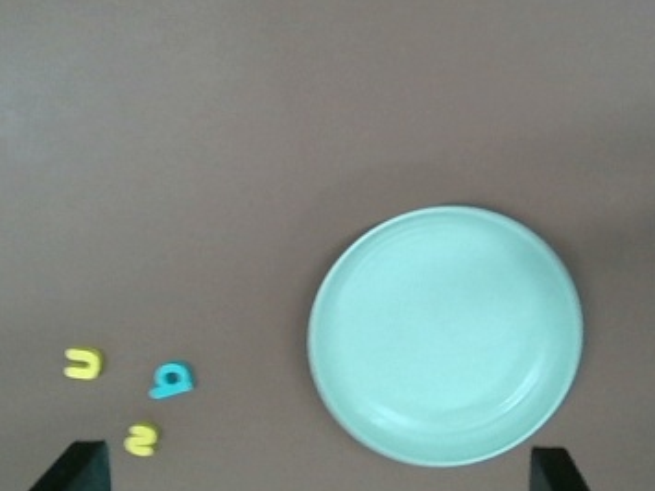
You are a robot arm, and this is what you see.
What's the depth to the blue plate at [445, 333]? 0.539 m
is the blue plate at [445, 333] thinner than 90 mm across No
